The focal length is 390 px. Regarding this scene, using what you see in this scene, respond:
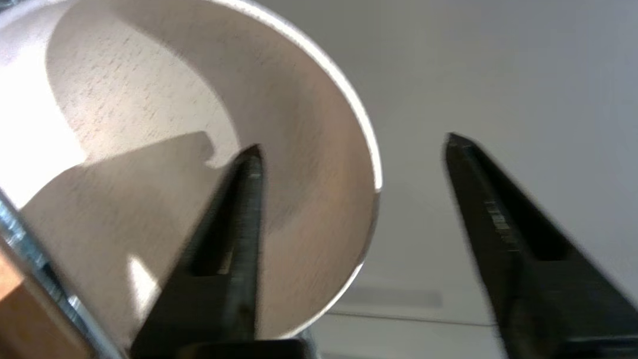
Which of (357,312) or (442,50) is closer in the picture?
(442,50)

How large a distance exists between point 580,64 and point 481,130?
0.058 meters

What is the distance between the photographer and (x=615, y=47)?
0.177 m

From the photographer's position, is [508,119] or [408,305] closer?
[508,119]

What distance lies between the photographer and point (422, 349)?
0.346 m

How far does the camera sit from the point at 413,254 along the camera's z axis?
0.288 m

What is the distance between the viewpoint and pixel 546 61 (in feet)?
0.622

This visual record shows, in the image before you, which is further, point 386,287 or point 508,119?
point 386,287

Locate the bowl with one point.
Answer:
(129,102)

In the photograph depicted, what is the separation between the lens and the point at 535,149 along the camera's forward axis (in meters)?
0.216

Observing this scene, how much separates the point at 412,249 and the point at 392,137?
94 millimetres

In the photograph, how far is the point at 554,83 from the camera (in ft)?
0.636

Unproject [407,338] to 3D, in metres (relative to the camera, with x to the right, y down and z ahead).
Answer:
(0.078, 0.142, 0.344)

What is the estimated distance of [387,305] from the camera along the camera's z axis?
32.7 centimetres

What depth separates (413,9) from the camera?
0.195 metres

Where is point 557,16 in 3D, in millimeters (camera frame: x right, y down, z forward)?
(113, -78, 177)

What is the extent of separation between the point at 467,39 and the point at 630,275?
19.1 centimetres

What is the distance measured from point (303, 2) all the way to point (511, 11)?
0.107m
